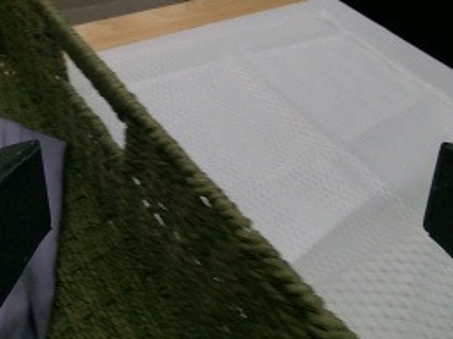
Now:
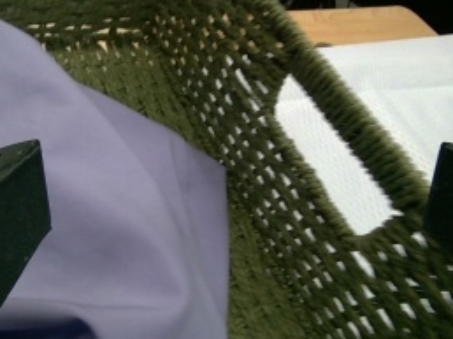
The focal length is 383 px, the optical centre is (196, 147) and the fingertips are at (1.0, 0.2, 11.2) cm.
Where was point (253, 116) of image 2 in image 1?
[58, 87]
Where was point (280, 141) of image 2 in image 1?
[71, 100]
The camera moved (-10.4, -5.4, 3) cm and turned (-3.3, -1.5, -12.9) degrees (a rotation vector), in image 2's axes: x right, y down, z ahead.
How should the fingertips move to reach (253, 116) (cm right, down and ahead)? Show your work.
Match in image 1: (58, 87)
Lens distortion: small
Corrected for the turn = (58, 87) rotated by (3.3, 1.5, 12.9) degrees = (87, 37)
Disparity in x = 87 - 253 = -166 px
Pixels from centre = 87 - 196 = -109 px
Depth = (focal length * move right - pixels from centre * move ahead) / disparity = (383 * (-10.4) - (-109) * 3) / (-166) = (-3983.2 - (-327)) / (-166) = -3656.2 / (-166) = 22.0 cm
Right of the camera = (x - centre x) * depth / focal length = (253 - 196) * 22.0 / 383 = 3.3 cm
Down from the camera = (y - centre y) * depth / focal length = (116 - 147) * 22.0 / 383 = -1.8 cm
From the fingertips = (right, down, depth) - fingertips = (3.3, -1.8, 22.0) - (1.0, 0.2, 11.2) = (2.3, -2.0, 10.8) cm
Between the fingers? no
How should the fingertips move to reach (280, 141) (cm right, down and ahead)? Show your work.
Match in image 1: (71, 100)
Lens distortion: small
Corrected for the turn = (71, 100) rotated by (3.3, 1.5, 12.9) degrees = (97, 52)
Disparity in x = 97 - 280 = -183 px
Pixels from centre = 97 - 196 = -99 px
Depth = (focal length * move right - pixels from centre * move ahead) / disparity = (383 * (-10.4) - (-99) * 3) / (-183) = (-3983.2 - (-297)) / (-183) = -3686.2 / (-183) = 20.1 cm
Right of the camera = (x - centre x) * depth / focal length = (280 - 196) * 20.1 / 383 = 4.4 cm
Down from the camera = (y - centre y) * depth / focal length = (141 - 147) * 20.1 / 383 = -0.3 cm
From the fingertips = (right, down, depth) - fingertips = (4.4, -0.3, 20.1) - (1.0, 0.2, 11.2) = (3.4, -0.5, 8.9) cm
Between the fingers? no
